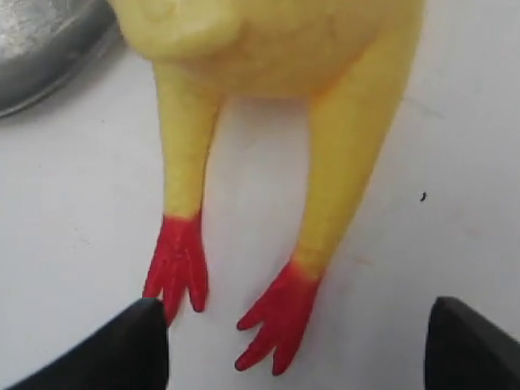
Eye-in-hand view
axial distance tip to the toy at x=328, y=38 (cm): 3.7
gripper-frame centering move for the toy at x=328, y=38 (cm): 0.9 right, then 6.7 up
